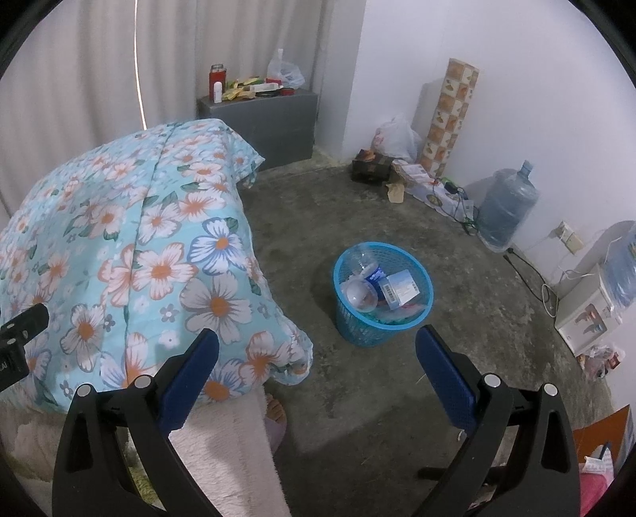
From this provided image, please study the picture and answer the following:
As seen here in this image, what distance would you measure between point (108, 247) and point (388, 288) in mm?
514

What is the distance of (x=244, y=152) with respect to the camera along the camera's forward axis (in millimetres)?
614

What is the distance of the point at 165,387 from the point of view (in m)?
0.061

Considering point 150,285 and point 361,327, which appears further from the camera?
point 361,327

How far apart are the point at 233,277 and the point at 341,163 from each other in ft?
4.295

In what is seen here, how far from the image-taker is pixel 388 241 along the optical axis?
0.974 metres

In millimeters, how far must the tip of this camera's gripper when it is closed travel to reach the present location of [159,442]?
99

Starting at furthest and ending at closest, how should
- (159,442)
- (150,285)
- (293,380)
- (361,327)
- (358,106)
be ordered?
(358,106) → (361,327) → (293,380) → (150,285) → (159,442)

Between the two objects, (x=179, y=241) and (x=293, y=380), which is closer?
(x=179, y=241)

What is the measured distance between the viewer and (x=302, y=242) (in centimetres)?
92.5

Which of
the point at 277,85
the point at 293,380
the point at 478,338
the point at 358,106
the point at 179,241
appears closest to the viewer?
the point at 179,241

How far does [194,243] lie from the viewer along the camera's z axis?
0.746 ft

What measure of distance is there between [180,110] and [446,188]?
143.2cm

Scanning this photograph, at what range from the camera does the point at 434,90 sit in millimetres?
1113

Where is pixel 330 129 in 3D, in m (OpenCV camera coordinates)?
(0.091, -0.775, 1.271)

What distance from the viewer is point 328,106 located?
119.6cm

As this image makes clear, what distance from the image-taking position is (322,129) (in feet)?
4.338

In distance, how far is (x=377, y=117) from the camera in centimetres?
120.1

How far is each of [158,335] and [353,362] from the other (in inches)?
23.31

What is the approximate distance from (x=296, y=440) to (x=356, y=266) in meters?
0.490

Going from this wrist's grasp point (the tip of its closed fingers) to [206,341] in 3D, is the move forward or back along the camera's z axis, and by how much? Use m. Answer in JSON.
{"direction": "back", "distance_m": 0.033}

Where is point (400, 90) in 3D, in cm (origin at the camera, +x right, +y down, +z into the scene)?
(50.2, -101.2, 111.2)

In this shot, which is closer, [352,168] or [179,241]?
[179,241]

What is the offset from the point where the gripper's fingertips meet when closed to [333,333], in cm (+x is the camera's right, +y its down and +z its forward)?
(5.5, 17.2, 57.8)

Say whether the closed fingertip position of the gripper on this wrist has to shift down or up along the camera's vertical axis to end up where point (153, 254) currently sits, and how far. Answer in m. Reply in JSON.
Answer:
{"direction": "up", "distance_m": 0.045}

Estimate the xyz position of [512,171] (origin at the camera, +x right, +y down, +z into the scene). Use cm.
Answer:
(98.0, -45.2, 84.9)

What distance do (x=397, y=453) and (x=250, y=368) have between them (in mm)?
587
